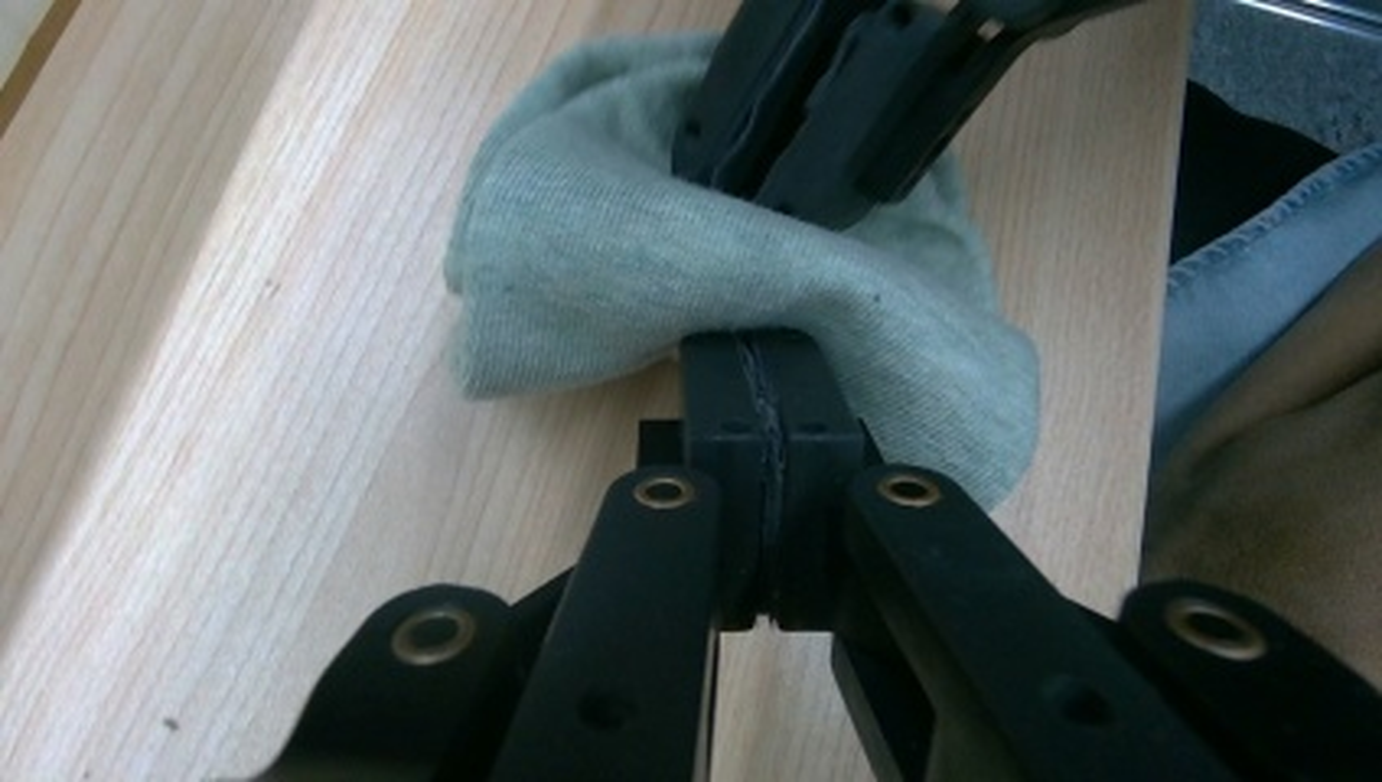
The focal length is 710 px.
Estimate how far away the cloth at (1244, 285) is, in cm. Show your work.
Real span ≈ 3.2 cm
Edges: (1206, 249), (1286, 325)
Span in pixels = √((1286 − 1206)² + (325 − 249)²) = 110 px
Depth = focal length × real span ÷ span in pixels = 710 × 3.2 ÷ 110 = 20.7 cm
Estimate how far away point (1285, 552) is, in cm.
16.3
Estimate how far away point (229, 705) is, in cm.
10.9
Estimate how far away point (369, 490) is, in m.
0.12
